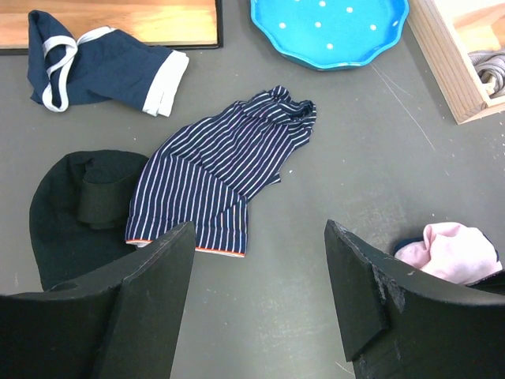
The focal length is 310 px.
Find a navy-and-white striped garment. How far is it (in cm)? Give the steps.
Location: (202, 178)
Opposite edges: (165, 141), (257, 193)
Apparent size = √((257 - 165)² + (193 - 141)²) = 106 px
Real size ≈ 11.0 cm
Depth = focal length · real size / apparent size = 310 · 11.0 / 106 = 32.2 cm
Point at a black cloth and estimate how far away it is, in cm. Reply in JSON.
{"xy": [80, 207], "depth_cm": 27.4}
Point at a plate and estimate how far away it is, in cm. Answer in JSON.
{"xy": [323, 35], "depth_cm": 37.8}
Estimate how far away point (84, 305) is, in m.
0.058
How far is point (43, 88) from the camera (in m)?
0.326
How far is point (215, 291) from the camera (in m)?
0.322
